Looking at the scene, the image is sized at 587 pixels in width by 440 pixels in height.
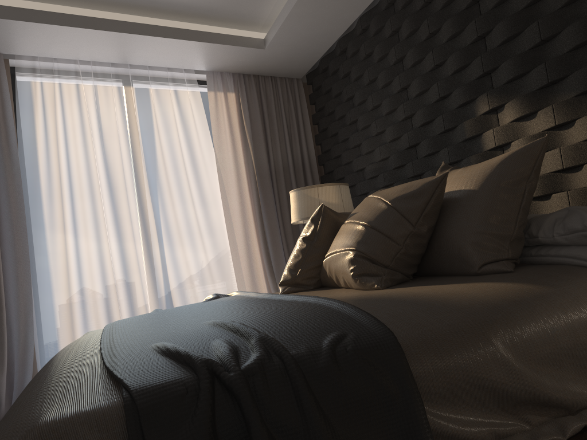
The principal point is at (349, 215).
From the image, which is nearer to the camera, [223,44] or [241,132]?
[223,44]

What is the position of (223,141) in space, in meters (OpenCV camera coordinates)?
(-1.10, -0.64, 4.42)

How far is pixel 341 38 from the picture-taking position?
162 inches

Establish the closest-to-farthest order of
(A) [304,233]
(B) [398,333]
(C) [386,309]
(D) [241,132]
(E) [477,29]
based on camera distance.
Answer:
1. (B) [398,333]
2. (C) [386,309]
3. (A) [304,233]
4. (E) [477,29]
5. (D) [241,132]

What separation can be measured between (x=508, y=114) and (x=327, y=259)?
4.00 feet

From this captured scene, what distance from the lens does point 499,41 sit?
255 cm

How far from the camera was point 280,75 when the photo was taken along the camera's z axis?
4820 mm

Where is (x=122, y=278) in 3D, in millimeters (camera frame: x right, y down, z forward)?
(-1753, 490, 3909)

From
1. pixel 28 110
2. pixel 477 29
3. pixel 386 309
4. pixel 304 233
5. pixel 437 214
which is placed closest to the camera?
pixel 386 309

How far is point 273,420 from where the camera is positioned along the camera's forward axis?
0.95 m

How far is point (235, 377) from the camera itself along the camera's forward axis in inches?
37.6

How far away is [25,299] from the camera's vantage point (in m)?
3.42

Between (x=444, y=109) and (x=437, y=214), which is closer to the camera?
(x=437, y=214)

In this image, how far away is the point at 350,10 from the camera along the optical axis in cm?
369

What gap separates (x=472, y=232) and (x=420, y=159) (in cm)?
154

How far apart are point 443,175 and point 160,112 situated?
3111 millimetres

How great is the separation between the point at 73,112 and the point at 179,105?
819 mm

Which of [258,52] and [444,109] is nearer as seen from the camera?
[444,109]

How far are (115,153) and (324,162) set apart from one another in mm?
1783

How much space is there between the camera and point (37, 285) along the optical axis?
11.7 feet

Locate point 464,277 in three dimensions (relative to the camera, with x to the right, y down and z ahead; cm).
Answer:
(41, 22, 179)

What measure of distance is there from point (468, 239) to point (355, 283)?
0.44 m

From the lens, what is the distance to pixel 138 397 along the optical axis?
908 millimetres
